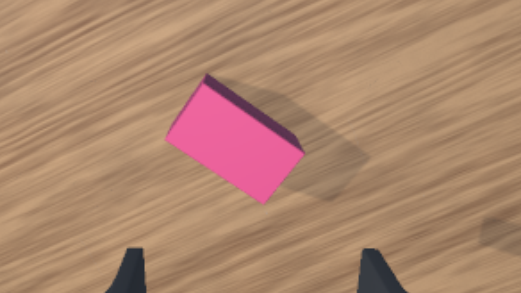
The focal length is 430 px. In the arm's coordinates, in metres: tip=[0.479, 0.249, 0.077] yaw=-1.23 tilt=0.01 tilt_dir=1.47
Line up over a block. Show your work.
Block: at (234, 140)
Spot straight below the gripper: (241, 159)
Offset right in the image ≈ -0.004 m
Offset up in the image ≈ 0.012 m
Image right, in the arm's axes = (cos(yaw), sin(yaw)) = (cos(-1.23), sin(-1.23)) = (0.334, -0.942)
Image up, in the arm's axes = (-sin(yaw), cos(yaw)) = (0.942, 0.334)
Move = offset right · image right + offset up · image up = -0.004 · (0.334, -0.942) + 0.012 · (0.942, 0.334) = (0.010, 0.008) m
Goal = tip + move = (0.479, 0.249) + (0.010, 0.008) = (0.489, 0.257) m
Length of the move = √(0.010² + 0.008²) = 0.013 m
Already lined up (within 0.02 m)? 0.013 < 0.02, so yes
